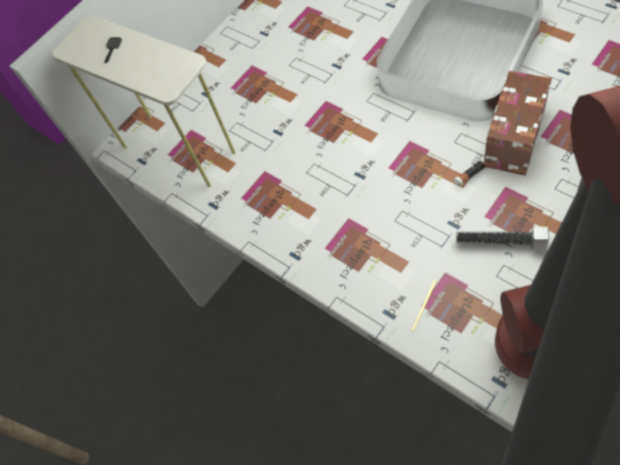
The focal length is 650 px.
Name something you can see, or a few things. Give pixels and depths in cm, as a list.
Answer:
- key (112, 45): 93.6 cm
- battery (470, 172): 98.4 cm
- box (517, 122): 94.0 cm
- bin (458, 53): 111.7 cm

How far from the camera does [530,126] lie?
933 millimetres

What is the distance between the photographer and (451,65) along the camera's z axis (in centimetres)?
110.6

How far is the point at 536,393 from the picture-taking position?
451mm

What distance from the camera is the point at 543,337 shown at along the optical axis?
456mm

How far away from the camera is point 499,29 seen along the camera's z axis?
44.45 inches

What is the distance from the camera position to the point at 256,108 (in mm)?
1134

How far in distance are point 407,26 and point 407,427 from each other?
876 millimetres

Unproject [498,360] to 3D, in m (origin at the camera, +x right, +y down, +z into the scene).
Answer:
(0.247, 0.167, 0.854)

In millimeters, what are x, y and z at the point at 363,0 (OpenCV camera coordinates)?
(101, -434, 1222)

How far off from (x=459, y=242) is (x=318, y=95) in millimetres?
375

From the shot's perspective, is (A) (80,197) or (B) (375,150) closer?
(B) (375,150)

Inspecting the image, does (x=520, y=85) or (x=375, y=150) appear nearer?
(x=520, y=85)

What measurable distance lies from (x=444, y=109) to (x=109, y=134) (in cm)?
58.2

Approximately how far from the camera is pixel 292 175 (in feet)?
3.451

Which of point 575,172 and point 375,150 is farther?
point 375,150

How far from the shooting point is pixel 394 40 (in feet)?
3.620

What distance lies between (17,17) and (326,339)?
1.194m
